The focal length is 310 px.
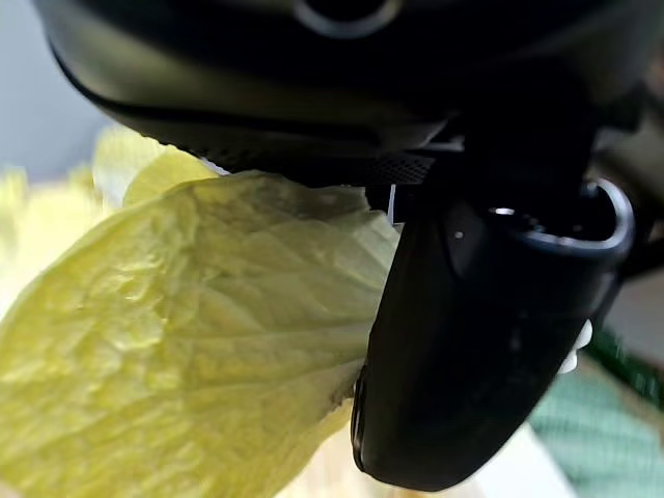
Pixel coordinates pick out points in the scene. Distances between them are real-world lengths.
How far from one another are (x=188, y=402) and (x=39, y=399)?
0.054 meters

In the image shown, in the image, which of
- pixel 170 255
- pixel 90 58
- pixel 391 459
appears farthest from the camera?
pixel 170 255

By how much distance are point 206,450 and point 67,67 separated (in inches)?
4.21

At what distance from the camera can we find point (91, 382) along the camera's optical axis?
112mm

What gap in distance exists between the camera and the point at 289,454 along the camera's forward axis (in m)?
0.112

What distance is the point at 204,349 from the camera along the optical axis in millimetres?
107

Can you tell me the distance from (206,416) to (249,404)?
0.014m

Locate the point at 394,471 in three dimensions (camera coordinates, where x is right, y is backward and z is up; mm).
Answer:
(12, -83, -55)

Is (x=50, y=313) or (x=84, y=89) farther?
(x=50, y=313)

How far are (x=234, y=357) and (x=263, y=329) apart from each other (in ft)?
0.041

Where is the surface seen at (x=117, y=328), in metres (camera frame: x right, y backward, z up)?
(-0.086, -0.117, -0.024)

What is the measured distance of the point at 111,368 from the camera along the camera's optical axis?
114 millimetres

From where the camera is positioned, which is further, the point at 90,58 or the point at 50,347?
the point at 50,347

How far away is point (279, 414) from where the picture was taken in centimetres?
10.9

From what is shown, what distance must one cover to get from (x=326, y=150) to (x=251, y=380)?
0.261 ft

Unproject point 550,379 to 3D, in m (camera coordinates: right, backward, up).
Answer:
(0.039, -0.061, -0.022)

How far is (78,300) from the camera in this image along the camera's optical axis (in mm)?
121

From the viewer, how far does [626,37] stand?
0.129ft

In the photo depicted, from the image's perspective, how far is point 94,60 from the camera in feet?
0.149

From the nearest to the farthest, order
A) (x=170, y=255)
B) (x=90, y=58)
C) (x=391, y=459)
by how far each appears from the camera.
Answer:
(x=90, y=58)
(x=391, y=459)
(x=170, y=255)

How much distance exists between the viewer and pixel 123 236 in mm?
116

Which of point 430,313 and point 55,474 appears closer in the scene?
point 430,313

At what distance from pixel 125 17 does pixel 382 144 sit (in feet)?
0.137
